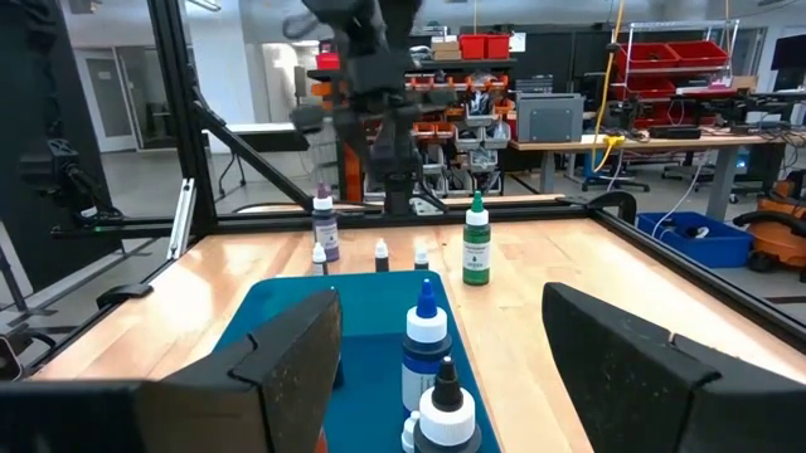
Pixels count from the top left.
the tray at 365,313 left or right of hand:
Left.
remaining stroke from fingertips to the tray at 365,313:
27 centimetres.
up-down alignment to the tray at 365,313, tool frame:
18 centimetres down.
